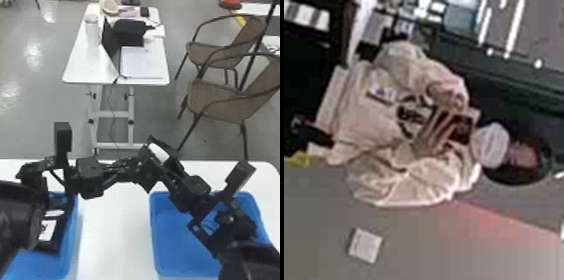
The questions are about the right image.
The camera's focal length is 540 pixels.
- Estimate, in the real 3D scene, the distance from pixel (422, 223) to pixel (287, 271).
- 63 cm
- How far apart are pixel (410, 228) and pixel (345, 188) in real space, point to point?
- 33 cm
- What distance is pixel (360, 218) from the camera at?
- 244 cm
